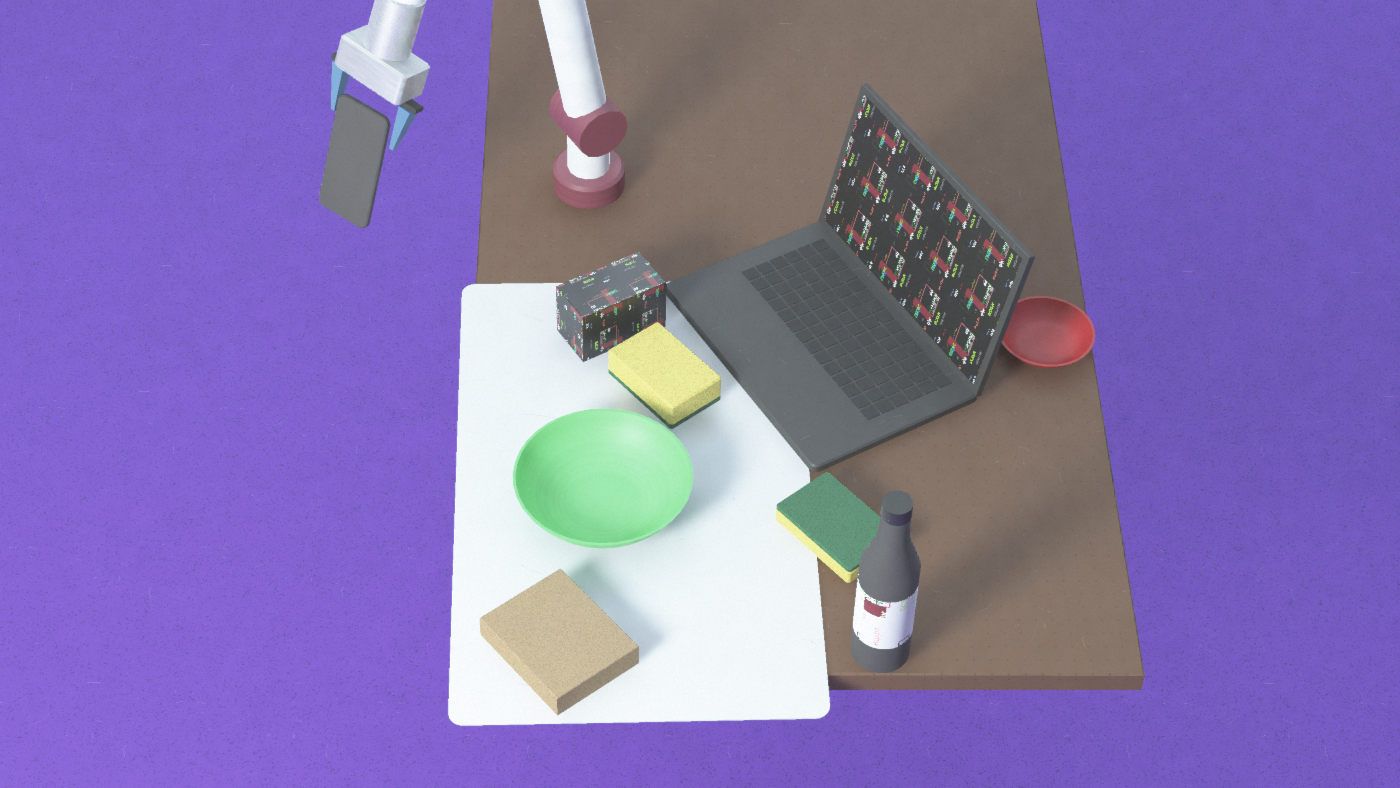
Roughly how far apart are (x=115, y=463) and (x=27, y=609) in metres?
0.29

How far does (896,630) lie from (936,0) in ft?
3.54

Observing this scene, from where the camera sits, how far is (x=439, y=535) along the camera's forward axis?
12.449 feet

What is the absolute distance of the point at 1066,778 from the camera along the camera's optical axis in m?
3.53

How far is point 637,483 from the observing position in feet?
9.11

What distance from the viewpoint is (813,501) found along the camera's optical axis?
274.0 cm

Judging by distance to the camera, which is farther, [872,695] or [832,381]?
[872,695]

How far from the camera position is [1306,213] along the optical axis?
4.30m

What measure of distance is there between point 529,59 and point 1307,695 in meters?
1.41

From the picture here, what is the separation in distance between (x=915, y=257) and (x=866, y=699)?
91.3 cm

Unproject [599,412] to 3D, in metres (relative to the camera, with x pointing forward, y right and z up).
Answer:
(2.792, -0.108, -0.020)

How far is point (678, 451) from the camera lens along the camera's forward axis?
2762 millimetres

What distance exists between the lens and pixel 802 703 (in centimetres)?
259.4

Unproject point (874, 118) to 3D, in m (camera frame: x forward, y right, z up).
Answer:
(2.917, 0.196, 0.309)

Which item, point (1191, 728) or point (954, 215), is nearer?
point (954, 215)

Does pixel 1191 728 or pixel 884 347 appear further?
pixel 1191 728

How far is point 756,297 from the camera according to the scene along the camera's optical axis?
296.0 centimetres
